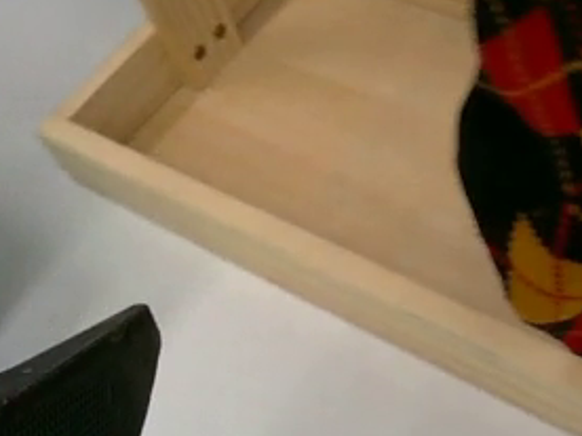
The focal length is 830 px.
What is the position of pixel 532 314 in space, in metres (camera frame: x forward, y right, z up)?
(0.280, 0.084, -0.034)

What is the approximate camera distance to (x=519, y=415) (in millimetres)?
377

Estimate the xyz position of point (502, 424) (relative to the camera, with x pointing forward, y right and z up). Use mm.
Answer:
(378, 99, -97)

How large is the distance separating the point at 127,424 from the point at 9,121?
50.1 centimetres

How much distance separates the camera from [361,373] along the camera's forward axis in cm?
41.5

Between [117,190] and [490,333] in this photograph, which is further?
[117,190]

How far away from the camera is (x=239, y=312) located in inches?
18.04

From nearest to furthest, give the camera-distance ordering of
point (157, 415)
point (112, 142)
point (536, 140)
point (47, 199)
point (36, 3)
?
point (536, 140) → point (157, 415) → point (112, 142) → point (47, 199) → point (36, 3)

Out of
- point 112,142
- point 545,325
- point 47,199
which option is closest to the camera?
point 545,325

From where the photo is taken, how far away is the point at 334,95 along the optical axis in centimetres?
52.9

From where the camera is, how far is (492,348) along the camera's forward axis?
1.147ft

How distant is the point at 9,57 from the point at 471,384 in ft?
1.429

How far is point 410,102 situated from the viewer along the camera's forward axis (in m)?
0.507

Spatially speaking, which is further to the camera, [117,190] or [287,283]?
[117,190]

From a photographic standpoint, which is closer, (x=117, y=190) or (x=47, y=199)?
(x=117, y=190)

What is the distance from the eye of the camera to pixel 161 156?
539 millimetres

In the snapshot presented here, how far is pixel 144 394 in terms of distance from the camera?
15.1 centimetres

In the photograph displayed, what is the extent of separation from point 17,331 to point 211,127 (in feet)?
0.545

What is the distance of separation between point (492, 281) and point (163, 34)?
26.0 cm

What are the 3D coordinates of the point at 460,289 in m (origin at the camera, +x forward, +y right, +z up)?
(0.421, 0.088, -0.037)

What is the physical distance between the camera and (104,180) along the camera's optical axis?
50.7cm

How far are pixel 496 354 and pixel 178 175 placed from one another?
0.202 meters
